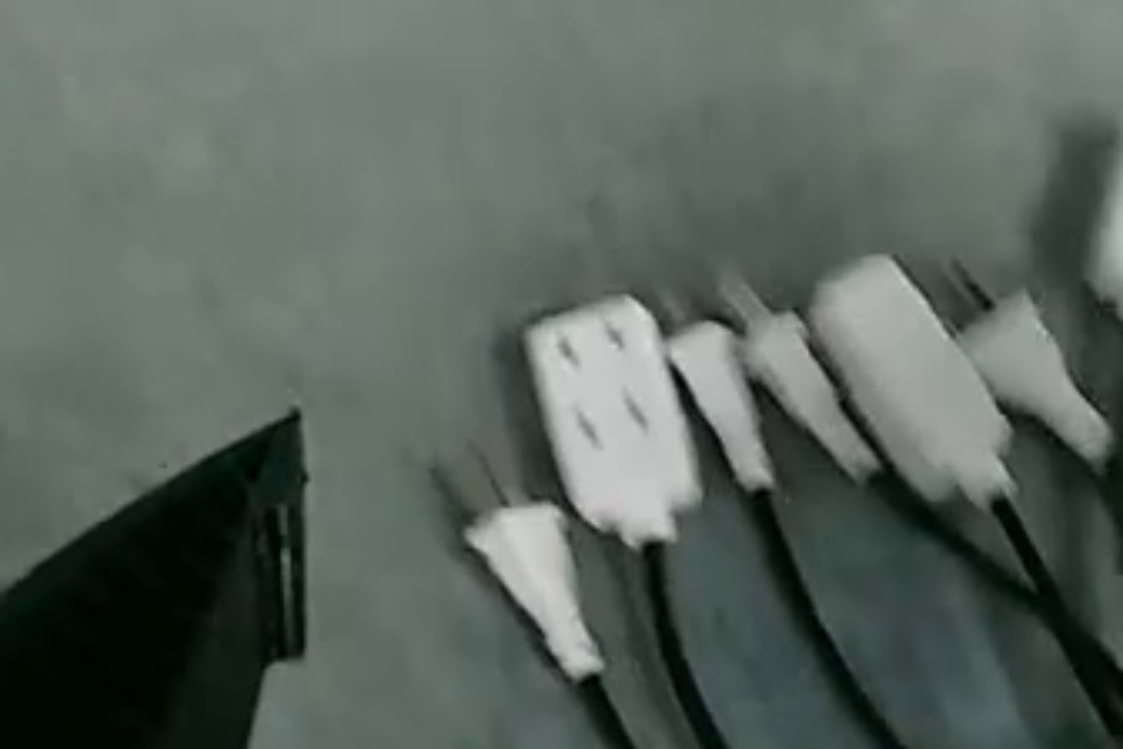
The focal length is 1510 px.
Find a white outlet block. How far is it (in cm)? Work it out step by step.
Location: (606, 396)
Endpoints: (583, 310), (648, 538)
Apparent size = √((648 - 583)² + (538 - 310)²) = 237 px
Actual size ≈ 5.6 cm
Depth = focal length × actual size / apparent size = 1510 × 5.6 / 237 = 35.7 cm
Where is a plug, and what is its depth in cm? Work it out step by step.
Location: (920, 396)
Endpoints: (845, 269), (983, 502)
Apparent size = √((983 - 845)² + (502 - 269)²) = 271 px
Actual size ≈ 5.9 cm
Depth = focal length × actual size / apparent size = 1510 × 5.9 / 271 = 32.9 cm
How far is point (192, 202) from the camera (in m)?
0.428
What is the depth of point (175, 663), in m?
0.102
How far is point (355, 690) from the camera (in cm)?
35.3
